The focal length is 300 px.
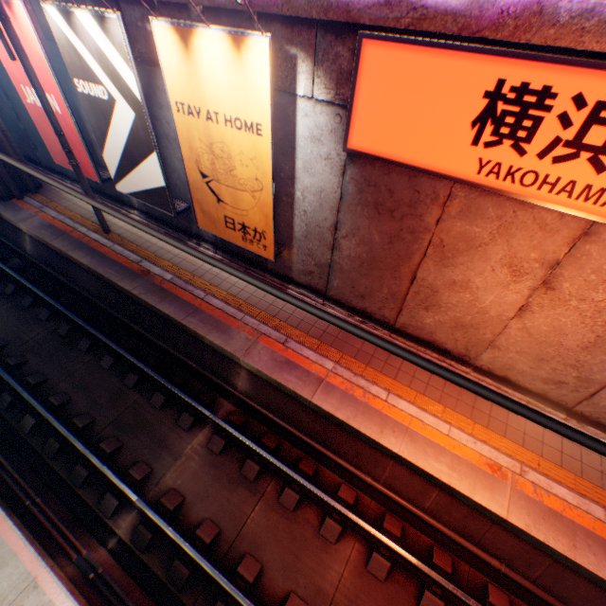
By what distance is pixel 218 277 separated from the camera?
30.2 ft

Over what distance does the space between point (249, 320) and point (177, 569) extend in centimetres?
515

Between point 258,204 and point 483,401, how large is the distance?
676 centimetres

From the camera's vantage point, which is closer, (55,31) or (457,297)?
(457,297)

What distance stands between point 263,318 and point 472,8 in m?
6.76

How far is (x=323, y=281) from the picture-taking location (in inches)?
324

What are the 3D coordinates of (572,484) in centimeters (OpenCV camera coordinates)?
(509, 343, 573)

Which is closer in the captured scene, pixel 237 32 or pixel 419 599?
pixel 237 32

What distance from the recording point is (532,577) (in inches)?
219

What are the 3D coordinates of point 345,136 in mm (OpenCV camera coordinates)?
(756, -2982, 5438)

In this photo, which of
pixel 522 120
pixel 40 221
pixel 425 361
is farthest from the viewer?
pixel 40 221

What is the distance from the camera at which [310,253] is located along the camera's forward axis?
786 cm

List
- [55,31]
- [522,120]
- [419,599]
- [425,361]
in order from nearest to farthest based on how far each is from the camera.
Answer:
[425,361], [522,120], [419,599], [55,31]

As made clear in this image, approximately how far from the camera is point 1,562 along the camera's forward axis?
4605mm

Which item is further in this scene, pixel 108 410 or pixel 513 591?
pixel 108 410

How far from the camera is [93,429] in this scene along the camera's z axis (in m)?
7.18

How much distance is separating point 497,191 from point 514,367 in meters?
4.02

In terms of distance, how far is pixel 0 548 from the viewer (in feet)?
15.5

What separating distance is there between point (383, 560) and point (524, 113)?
25.1 feet

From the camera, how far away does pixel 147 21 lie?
6281 mm

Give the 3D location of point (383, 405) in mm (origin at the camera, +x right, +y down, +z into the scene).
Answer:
(1757, 2256, 6652)

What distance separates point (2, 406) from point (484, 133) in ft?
37.9

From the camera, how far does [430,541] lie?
604 centimetres
